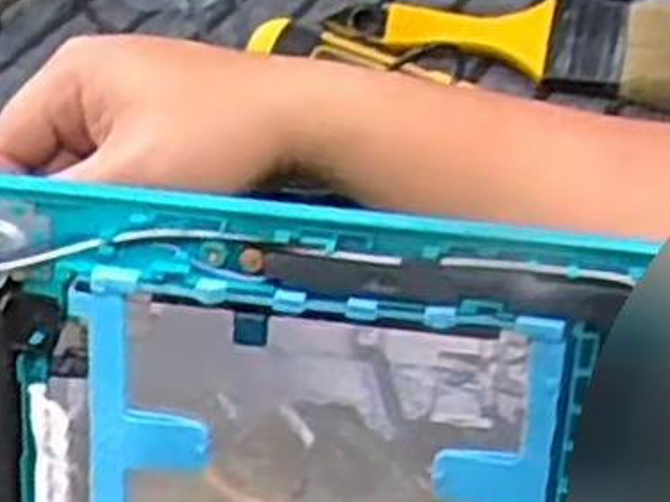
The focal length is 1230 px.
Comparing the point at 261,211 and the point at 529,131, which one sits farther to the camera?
the point at 529,131

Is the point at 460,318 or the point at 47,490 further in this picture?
the point at 47,490

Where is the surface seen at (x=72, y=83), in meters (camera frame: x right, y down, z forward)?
(-0.099, -0.064, 0.469)

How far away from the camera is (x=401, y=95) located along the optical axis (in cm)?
47.8

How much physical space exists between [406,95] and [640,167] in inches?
3.79

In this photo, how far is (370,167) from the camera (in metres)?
0.480

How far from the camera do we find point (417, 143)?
0.478 m

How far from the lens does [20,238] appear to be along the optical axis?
0.842ft

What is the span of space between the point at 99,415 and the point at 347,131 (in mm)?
235

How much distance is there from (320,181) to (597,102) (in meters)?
0.190

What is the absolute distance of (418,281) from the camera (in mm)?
245

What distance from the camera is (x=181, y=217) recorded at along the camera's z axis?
251mm

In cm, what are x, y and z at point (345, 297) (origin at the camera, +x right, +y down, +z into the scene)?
(0.2, 0.9, 24.7)

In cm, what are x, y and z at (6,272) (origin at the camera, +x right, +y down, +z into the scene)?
(-6.8, 0.4, 25.6)

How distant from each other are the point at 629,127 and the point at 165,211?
280 mm

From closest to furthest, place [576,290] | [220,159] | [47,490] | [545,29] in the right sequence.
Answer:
[576,290] → [47,490] → [220,159] → [545,29]

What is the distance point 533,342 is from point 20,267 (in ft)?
0.349

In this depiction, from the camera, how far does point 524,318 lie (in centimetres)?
24.3

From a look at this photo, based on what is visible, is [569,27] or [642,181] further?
[569,27]

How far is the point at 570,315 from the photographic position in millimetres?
244

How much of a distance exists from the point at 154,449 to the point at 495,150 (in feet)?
0.823

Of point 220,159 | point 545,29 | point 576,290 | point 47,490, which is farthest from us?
point 545,29

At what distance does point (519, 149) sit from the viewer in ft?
1.568
